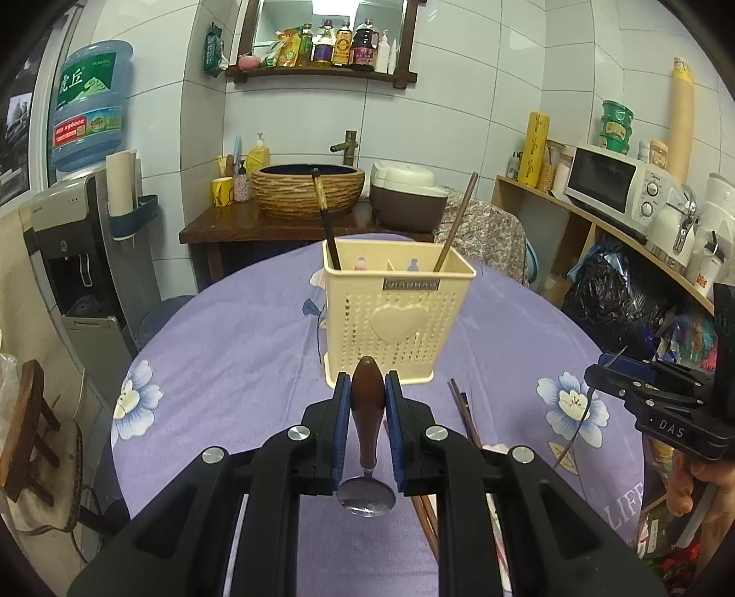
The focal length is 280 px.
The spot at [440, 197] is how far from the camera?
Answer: Depth: 750 mm.
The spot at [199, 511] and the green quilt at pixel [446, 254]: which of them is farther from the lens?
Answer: No green quilt in view, so I can't say.
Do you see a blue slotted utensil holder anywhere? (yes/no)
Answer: No.
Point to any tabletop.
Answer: [239, 348]
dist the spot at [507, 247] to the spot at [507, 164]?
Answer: It's about 615 mm.
